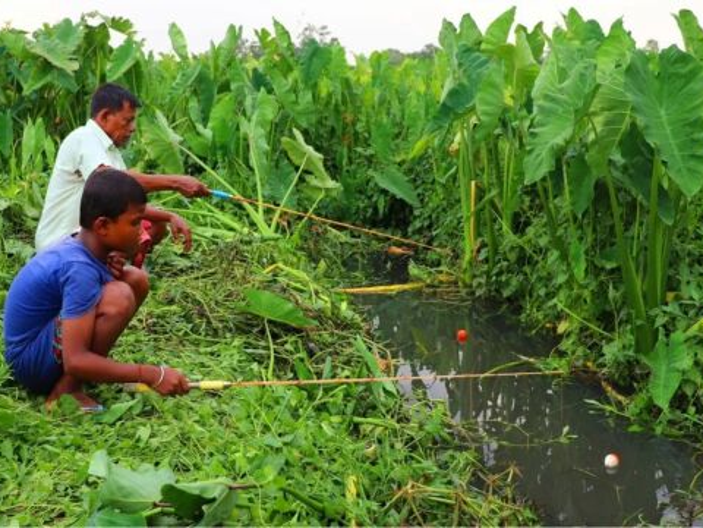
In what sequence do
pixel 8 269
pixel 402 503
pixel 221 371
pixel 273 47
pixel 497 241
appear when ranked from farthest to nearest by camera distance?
pixel 273 47 → pixel 497 241 → pixel 8 269 → pixel 221 371 → pixel 402 503

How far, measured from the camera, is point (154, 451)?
8.46 ft

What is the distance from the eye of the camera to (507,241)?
4746 mm

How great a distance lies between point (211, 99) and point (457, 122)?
89.9 inches

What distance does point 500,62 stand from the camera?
4318mm

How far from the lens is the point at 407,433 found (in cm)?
317

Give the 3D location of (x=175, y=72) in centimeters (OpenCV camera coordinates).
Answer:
(-164, -177, 818)

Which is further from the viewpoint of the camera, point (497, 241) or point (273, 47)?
point (273, 47)

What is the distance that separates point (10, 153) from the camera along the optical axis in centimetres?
639

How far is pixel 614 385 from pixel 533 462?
791 mm

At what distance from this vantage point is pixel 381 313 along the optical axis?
196 inches

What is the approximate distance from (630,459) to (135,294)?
1902 mm

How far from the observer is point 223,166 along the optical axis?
598 centimetres

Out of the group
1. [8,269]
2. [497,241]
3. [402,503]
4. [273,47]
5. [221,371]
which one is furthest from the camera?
[273,47]

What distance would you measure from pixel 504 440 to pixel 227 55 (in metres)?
4.54

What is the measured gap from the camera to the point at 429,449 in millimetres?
3182

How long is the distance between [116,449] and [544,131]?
201cm

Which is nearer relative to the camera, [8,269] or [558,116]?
[558,116]

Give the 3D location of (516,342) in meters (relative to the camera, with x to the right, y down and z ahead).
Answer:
(0.84, 0.40, 4.48)

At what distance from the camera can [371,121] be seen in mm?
6440

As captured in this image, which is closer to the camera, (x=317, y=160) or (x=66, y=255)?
(x=66, y=255)

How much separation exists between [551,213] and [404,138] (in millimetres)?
2449

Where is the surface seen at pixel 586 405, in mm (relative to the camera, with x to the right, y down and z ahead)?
(990, 595, 3693)
